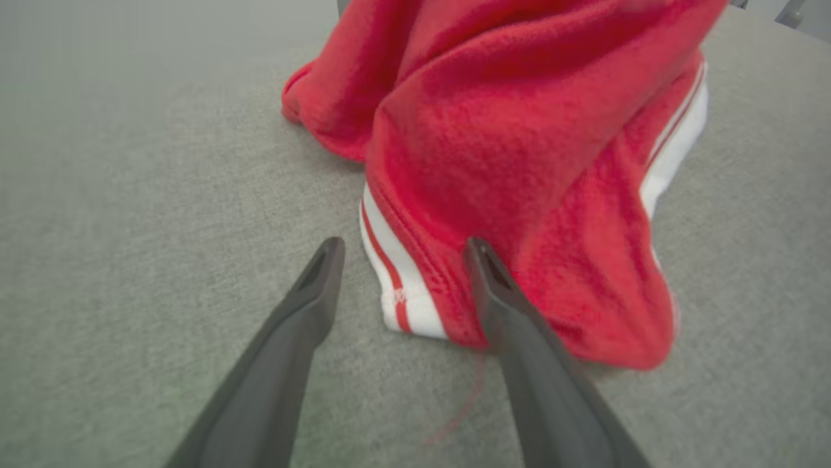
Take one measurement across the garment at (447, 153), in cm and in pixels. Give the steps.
True size ≈ 14.1 cm
Edge pixels: (315, 136), (669, 182)
Size in the image = √((669 − 315)² + (182 − 136)²) = 357 px
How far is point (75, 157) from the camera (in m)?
0.157
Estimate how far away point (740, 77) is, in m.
0.215
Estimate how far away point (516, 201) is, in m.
0.092
